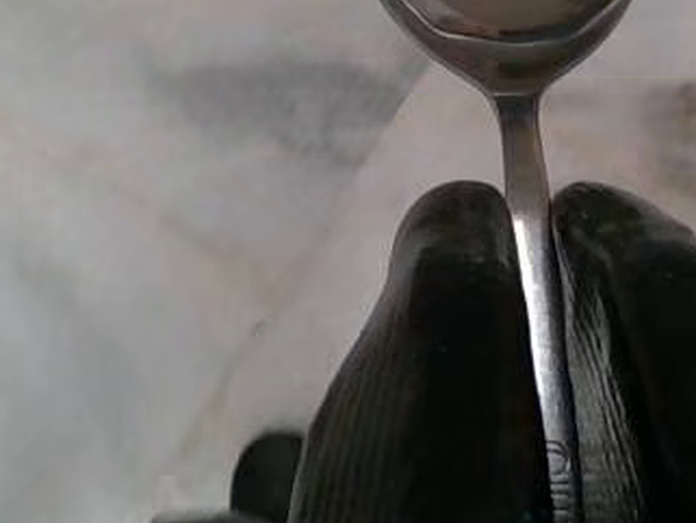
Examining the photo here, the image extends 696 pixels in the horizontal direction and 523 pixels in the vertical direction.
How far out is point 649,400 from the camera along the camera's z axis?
6.3 cm

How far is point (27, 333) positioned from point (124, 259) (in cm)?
8.5

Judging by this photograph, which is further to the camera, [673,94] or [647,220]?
[673,94]

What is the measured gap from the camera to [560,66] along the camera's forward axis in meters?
0.114

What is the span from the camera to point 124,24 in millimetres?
678

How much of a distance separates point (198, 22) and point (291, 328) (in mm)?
245

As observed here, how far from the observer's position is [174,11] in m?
0.677

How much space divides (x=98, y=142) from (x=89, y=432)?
20.9 cm

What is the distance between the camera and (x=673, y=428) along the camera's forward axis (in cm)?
6.1

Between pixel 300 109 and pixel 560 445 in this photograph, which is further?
pixel 300 109

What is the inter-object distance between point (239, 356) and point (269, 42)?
0.236 meters

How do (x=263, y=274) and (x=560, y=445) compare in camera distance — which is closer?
(x=560, y=445)

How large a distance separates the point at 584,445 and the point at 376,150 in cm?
59.3

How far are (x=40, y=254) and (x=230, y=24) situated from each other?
221mm

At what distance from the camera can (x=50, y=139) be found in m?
0.672

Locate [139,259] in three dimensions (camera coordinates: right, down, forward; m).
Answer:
(-0.151, -0.003, 0.656)

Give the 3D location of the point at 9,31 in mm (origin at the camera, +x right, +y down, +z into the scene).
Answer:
(-263, -179, 684)

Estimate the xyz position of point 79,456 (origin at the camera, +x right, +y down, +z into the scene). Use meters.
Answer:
(-0.185, 0.133, 0.645)

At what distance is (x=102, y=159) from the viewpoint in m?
0.667

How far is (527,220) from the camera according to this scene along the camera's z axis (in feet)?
0.307

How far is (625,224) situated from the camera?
7.8cm
